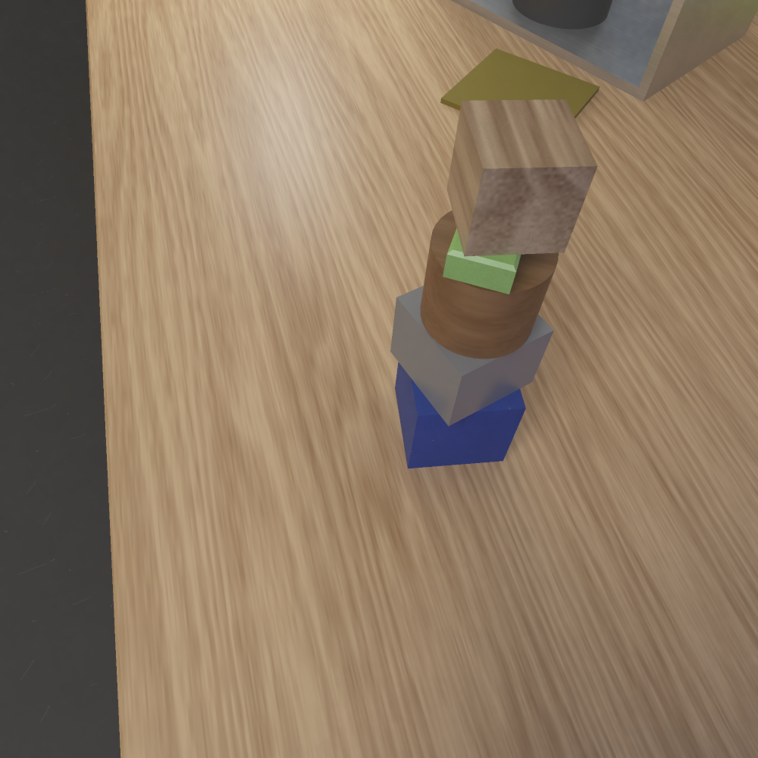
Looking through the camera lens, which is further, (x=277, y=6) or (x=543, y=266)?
(x=277, y=6)

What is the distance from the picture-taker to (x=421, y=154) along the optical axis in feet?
1.663

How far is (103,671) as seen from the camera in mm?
854

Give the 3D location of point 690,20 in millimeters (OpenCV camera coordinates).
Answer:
(252, -290, 531)

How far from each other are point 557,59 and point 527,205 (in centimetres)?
46.4

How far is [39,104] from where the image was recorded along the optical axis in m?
1.564

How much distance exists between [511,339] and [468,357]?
0.76 inches

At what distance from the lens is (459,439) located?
32.8cm

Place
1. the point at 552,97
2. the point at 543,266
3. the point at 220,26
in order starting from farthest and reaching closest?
the point at 220,26, the point at 552,97, the point at 543,266

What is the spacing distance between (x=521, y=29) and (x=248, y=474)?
0.508 m

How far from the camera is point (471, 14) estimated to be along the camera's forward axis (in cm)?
64.1

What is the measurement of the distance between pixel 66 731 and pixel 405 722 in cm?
72.7

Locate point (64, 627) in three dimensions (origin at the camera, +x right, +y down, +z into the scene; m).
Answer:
(-0.423, 0.334, 0.883)

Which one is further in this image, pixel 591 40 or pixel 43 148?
pixel 43 148

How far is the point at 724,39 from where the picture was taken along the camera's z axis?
2.006 feet

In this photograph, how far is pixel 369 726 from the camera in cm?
27.6

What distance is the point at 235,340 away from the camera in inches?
15.41
